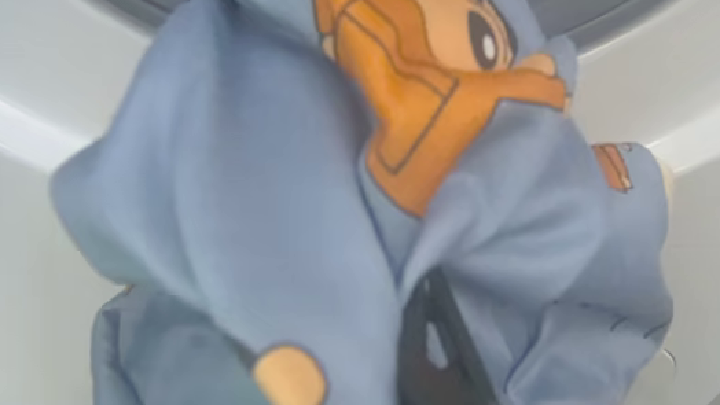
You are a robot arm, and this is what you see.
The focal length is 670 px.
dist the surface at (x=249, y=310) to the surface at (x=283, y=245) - 0.9 centimetres.
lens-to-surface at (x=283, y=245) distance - 8.5 centimetres.
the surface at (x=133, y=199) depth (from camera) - 9.5 centimetres.
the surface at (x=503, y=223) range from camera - 10.1 centimetres.
